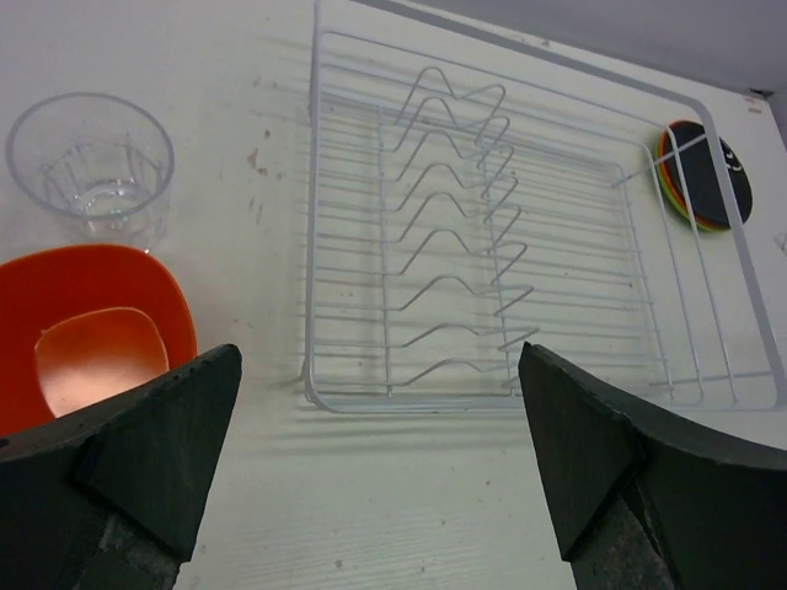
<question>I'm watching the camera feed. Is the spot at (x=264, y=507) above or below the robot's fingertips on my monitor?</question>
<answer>Below.</answer>
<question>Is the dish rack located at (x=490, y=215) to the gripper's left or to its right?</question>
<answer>Right.</answer>
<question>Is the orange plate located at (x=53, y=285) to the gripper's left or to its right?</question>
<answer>Left.</answer>
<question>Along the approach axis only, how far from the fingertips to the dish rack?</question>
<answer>302 millimeters.</answer>
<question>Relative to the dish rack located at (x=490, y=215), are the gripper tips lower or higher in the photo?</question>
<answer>Lower.</answer>
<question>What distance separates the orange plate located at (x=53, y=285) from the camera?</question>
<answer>287 millimeters.</answer>
